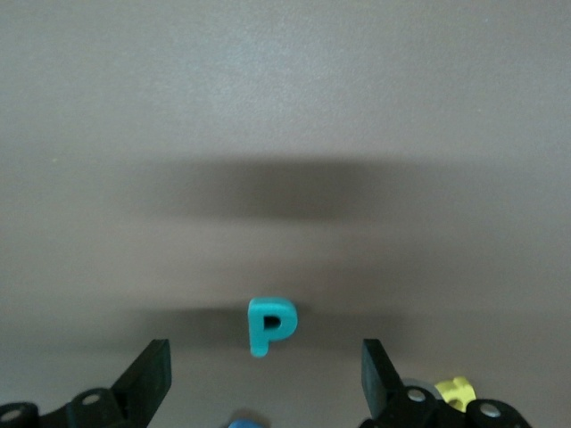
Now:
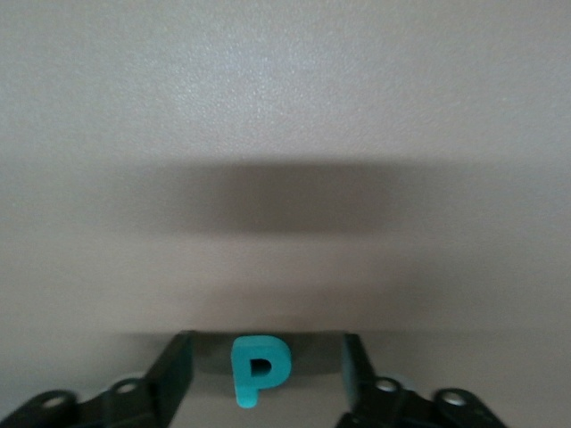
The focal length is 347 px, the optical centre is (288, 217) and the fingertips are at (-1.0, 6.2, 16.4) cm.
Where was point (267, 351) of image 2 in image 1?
[278, 309]
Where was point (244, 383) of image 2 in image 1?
[257, 336]
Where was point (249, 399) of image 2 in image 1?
[261, 349]
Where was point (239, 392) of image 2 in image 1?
[253, 344]
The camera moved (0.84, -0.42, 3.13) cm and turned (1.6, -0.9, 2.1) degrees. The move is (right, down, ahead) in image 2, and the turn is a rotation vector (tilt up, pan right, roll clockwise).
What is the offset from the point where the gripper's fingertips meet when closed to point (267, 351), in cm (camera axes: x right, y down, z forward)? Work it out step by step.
In image 1: (278, 309)
Lens distortion: small
Corrected for the turn = (278, 309) rotated by (-1.6, 0.9, -2.1) degrees = (287, 320)
Parallax in y = 320 - 351 = -31 px
Pixels from centre = 320 - 217 = 103 px
Depth = (focal length × move down - pixels from centre × move ahead) / parallax = (347 × (-0.42) - 103 × 3.13) / (-31) = (-145.74 - 322.39) / (-31) = -468.13 / (-31) = 15.1 cm
Right of the camera = (x - centre x) × depth / focal length = (267 - 288) × 15.1 / 347 = -0.9 cm
Down from the camera = (y - centre y) × depth / focal length = (351 - 217) × 15.1 / 347 = 5.8 cm
Offset = (right, down, depth) - fingertips = (-0.9, 5.8, 15.1) - (-1.0, 6.2, 16.4) = (0.1, -0.4, -1.3) cm
Between the fingers? yes
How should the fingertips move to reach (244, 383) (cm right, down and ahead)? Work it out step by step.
In image 1: (257, 336)
Lens distortion: small
Corrected for the turn = (257, 336) rotated by (-1.6, 0.9, -2.1) degrees = (267, 348)
Parallax in y = 348 - 383 = -35 px
Pixels from centre = 348 - 217 = 131 px
Depth = (focal length × move down - pixels from centre × move ahead) / parallax = (347 × (-0.42) - 131 × 3.13) / (-35) = (-145.74 - 410.03) / (-35) = -555.77 / (-35) = 15.9 cm
Right of the camera = (x - centre x) × depth / focal length = (244 - 288) × 15.9 / 347 = -2.0 cm
Down from the camera = (y - centre y) × depth / focal length = (383 - 217) × 15.9 / 347 = 7.6 cm
Offset = (right, down, depth) - fingertips = (-2.0, 7.6, 15.9) - (-1.0, 6.2, 16.4) = (-1.0, 1.4, -0.5) cm
Between the fingers? maybe
